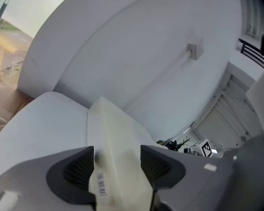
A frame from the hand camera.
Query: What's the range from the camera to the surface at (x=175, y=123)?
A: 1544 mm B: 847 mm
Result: B
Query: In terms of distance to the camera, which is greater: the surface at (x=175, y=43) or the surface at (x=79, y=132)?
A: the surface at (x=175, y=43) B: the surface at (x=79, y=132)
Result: A
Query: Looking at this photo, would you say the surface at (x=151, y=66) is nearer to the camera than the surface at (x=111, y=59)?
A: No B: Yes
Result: A
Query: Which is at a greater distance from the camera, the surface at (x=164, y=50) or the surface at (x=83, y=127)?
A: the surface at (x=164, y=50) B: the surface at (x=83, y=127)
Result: A
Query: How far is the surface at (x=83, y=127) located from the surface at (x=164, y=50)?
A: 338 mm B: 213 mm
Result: A
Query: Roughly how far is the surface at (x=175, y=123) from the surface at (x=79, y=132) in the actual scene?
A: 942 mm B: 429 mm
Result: A
